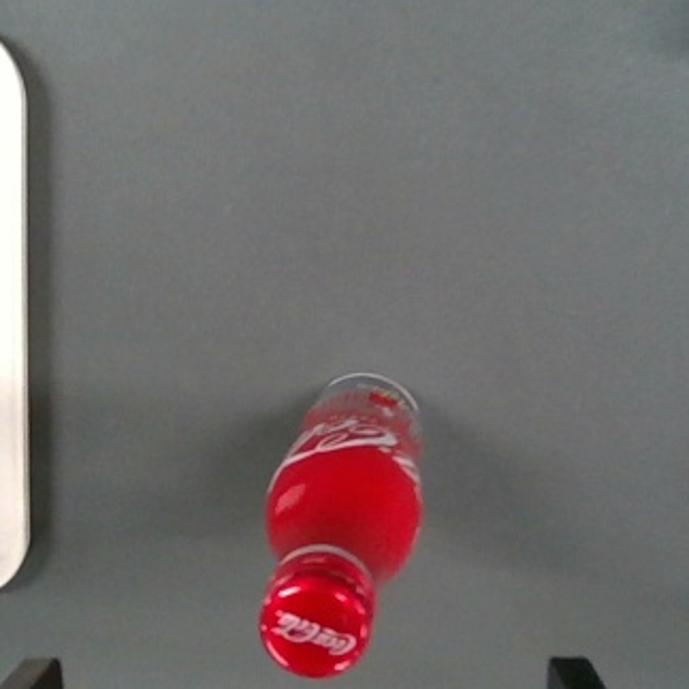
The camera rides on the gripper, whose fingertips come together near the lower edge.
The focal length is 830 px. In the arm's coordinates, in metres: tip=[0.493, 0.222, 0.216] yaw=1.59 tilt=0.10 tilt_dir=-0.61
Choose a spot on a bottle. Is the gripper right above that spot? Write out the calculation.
Bottle: pixel (342, 513)
Going straight down, the gripper lands at: (325, 549)
Gap right in the picture ≈ 0.002 m
Gap up in the picture ≈ -0.002 m
Picture right, in the arm's axes = (cos(yaw), sin(yaw)) = (cos(1.59), sin(1.59)) = (-0.019, 1.000)
Picture up, in the arm's axes = (-sin(yaw), cos(yaw)) = (-1.000, -0.019)
Move = gap right × picture right + gap up × picture up = 0.002 × (-0.019, 1.000) + (-0.002) × (-1.000, -0.019) = (0.002, 0.002) m
New position = tip + move = (0.493, 0.222) + (0.002, 0.002) = (0.495, 0.224) m
Length of the move = √(0.002² + 0.002²) = 0.003 m
Lined up (within 0.02 m)? 0.003 < 0.02, so yes
